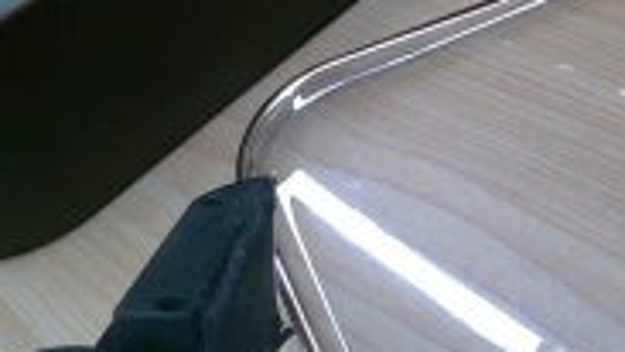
- Report the depth value at the point at 165,329. Reply in plain English.
- Measured from the camera, the point at 165,329 is 2.8 in away.
- From the camera, how far is the point at 162,22? Reply in plain English.
- The point at 162,22 lies at roughly 7.9 in from the camera.
- What is the Euclidean distance between the point at 196,15 and the point at 56,261? Reply in plain English.
- The segment joining the point at 196,15 and the point at 56,261 has a length of 3.0 in.
